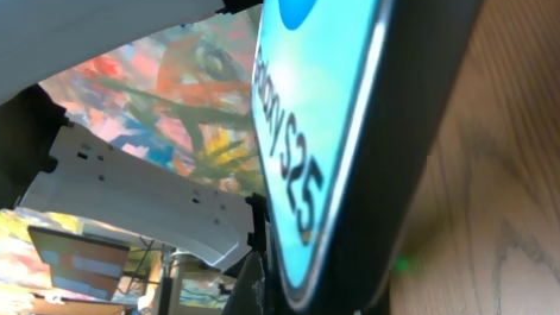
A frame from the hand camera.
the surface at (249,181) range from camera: 143 centimeters
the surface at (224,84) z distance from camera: 101 centimeters
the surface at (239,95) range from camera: 105 centimeters
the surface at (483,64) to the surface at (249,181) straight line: 112 centimeters
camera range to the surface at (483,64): 36 centimeters
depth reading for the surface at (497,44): 35 centimeters
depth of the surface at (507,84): 34 centimeters
